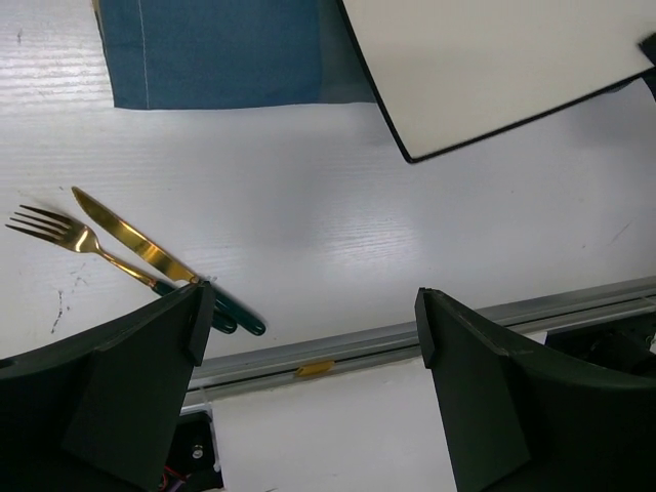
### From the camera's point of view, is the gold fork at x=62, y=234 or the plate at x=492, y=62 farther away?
The gold fork.

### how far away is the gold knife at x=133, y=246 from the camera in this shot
About 0.322 metres.

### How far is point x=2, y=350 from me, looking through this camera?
About 0.321 metres.

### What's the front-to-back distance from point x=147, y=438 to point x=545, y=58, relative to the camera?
About 0.150 metres.

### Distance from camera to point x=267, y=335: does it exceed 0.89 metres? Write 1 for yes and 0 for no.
0

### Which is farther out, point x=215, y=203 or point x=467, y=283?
Point x=467, y=283.

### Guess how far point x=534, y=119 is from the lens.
About 0.258 metres.

